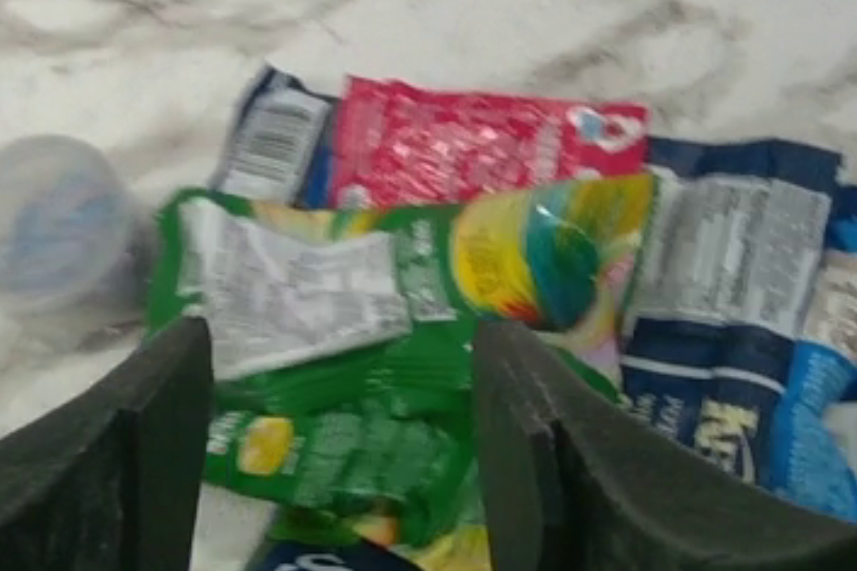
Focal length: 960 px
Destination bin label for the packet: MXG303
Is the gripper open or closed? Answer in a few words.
It is open.

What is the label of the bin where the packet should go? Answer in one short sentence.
The packet should go in the bin labelled MXG303.

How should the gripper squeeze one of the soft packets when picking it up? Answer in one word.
Gently

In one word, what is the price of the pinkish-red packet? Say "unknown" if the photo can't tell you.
Unknown

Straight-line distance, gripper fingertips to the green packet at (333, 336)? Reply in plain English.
The distance from the fingertips to the green packet at (333, 336) is 116 millimetres.

